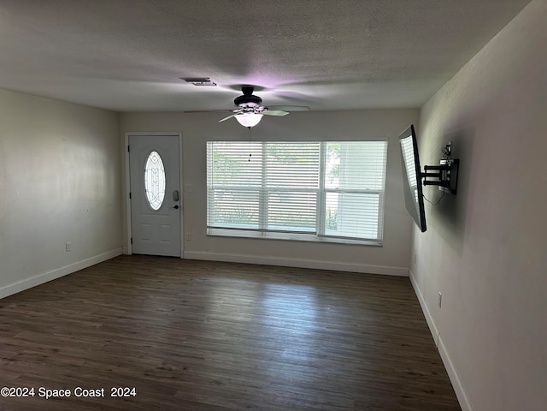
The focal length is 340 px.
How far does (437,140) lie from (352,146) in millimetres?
1644

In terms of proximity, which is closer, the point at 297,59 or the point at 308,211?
the point at 297,59

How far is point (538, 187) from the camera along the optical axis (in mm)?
1412

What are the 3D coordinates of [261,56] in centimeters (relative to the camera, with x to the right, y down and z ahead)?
(-8, -106, 243)

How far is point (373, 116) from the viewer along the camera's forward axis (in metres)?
4.83

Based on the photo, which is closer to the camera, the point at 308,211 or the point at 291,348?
the point at 291,348

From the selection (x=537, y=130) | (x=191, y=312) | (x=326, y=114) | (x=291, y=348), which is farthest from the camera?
(x=326, y=114)

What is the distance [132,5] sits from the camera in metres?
1.67

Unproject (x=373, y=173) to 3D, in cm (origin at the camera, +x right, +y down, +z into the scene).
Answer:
(144, -46, 493)

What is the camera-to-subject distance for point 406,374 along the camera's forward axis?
258 centimetres

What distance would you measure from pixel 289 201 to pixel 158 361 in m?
3.08

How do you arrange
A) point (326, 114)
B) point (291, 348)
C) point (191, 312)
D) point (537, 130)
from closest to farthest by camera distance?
1. point (537, 130)
2. point (291, 348)
3. point (191, 312)
4. point (326, 114)

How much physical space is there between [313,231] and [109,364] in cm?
327

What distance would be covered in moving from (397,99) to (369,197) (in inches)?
57.7

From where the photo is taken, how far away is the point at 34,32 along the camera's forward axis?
6.70ft

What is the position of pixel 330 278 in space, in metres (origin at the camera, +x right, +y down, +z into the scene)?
(0.80, 1.02, 4.79)

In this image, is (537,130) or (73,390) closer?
(537,130)

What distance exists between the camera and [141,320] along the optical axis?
11.2 feet

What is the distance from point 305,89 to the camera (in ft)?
11.5

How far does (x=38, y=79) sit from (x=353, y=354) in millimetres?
3833

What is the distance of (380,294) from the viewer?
4.22 m

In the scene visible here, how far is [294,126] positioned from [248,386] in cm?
366

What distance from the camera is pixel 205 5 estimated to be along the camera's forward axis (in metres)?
1.66
